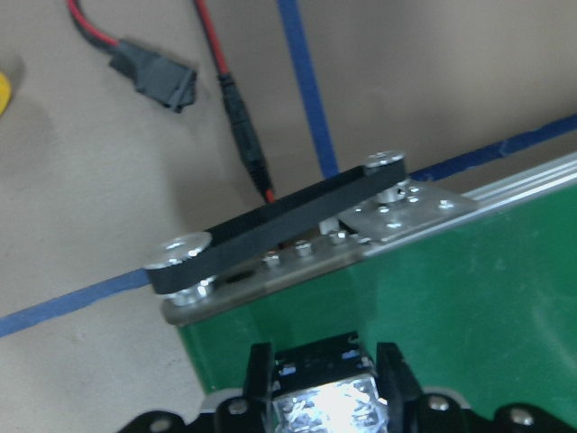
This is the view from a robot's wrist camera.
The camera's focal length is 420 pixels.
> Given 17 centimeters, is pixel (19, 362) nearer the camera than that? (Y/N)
N
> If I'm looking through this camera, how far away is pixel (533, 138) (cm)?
25.2 centimeters
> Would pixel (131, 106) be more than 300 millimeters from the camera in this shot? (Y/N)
N
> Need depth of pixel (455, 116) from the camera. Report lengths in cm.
23.8 centimeters
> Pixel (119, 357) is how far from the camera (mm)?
232 millimeters
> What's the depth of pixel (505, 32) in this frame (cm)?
23.2 centimeters
